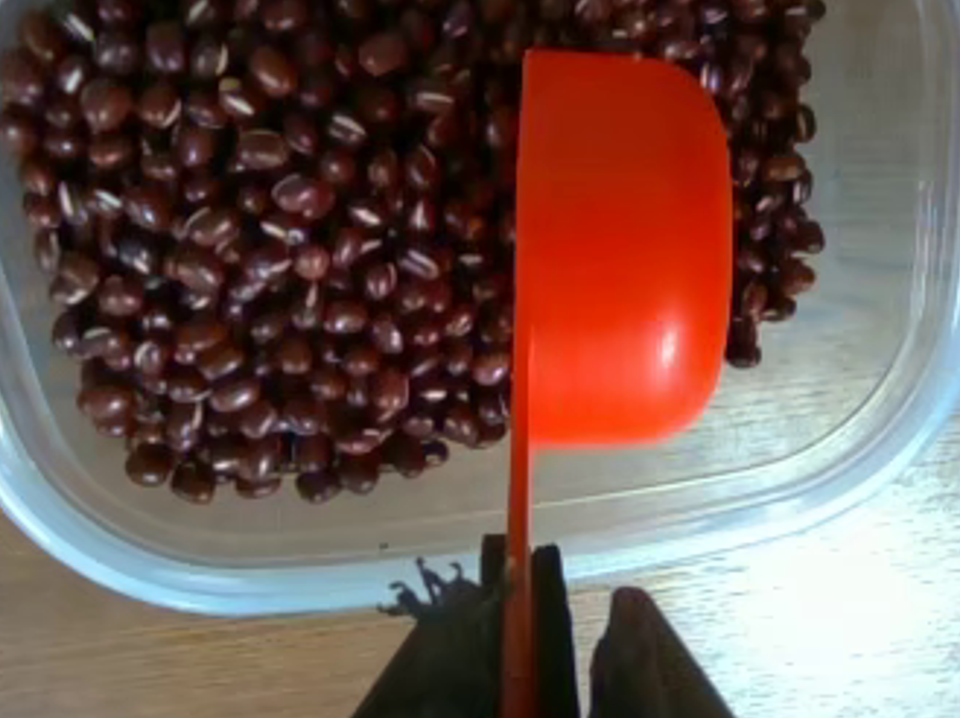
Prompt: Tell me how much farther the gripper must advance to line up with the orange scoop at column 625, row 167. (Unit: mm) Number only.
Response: 55

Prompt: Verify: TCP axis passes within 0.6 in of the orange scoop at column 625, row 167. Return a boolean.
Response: false

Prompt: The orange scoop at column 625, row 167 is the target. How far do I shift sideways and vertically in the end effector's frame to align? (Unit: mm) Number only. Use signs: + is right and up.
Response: 10, 31

